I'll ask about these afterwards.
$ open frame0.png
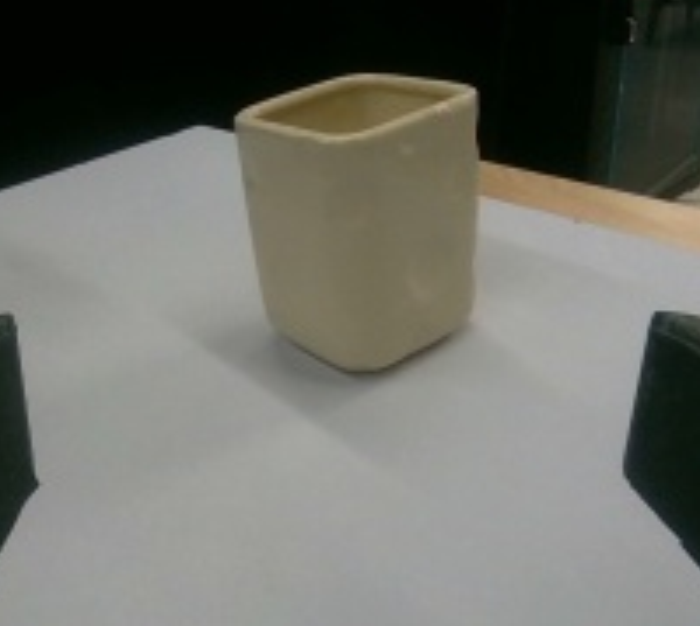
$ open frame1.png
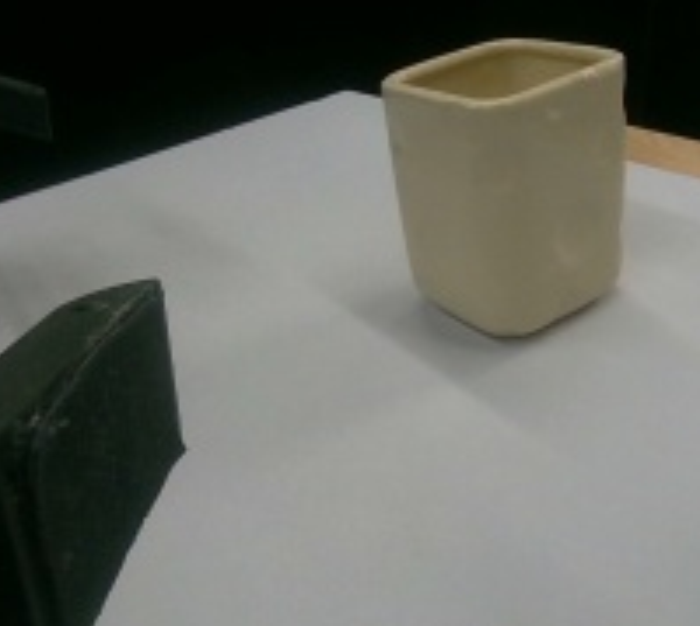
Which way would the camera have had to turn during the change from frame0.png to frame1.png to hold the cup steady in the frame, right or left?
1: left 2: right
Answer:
2
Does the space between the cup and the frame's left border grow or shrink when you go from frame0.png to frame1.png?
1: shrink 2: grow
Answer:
2
